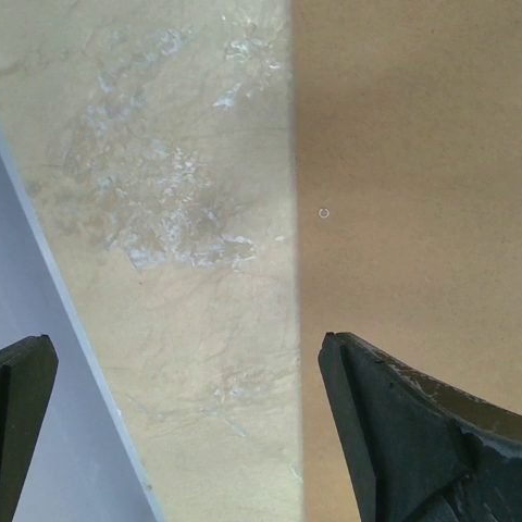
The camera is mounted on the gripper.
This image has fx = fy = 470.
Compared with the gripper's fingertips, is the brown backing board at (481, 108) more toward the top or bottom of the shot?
Top.
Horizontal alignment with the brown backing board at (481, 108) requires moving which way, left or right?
Right.
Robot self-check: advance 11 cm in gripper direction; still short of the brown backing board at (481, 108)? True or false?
False.
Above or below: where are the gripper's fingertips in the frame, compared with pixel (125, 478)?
Above.
